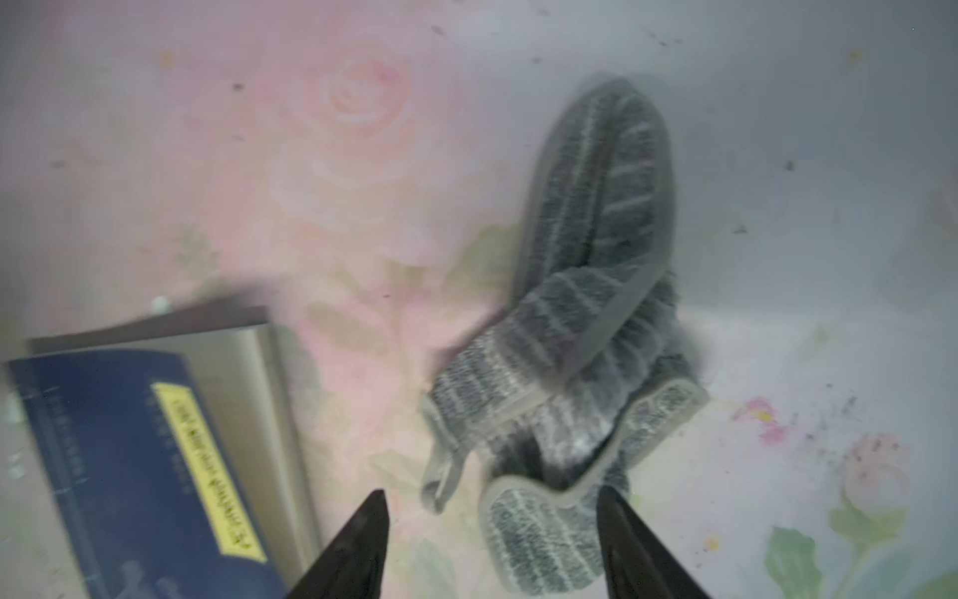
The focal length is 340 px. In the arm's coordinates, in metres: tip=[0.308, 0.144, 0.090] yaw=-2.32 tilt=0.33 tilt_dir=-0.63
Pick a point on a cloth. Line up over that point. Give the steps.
Cloth: at (586, 311)
Spot straight below the gripper: (486, 406)
Gap right in the picture: about 0.034 m
Gap up in the picture: about 0.046 m
Picture right, in the arm's axes = (cos(yaw), sin(yaw)) = (cos(-2.32), sin(-2.32)) = (-0.681, -0.732)
Picture up, in the arm's axes = (-sin(yaw), cos(yaw)) = (0.732, -0.681)
Move = gap right * picture right + gap up * picture up = 0.034 * (-0.681, -0.732) + 0.046 * (0.732, -0.681) = (0.011, -0.056) m
Target = tip + move = (0.308, 0.144) + (0.011, -0.056) = (0.319, 0.088) m
Distance to move = sqrt(0.011^2 + (-0.056)^2) = 0.057 m
Lined up to begin with (within 0.02 m)? 0.057 >= 0.02, so no
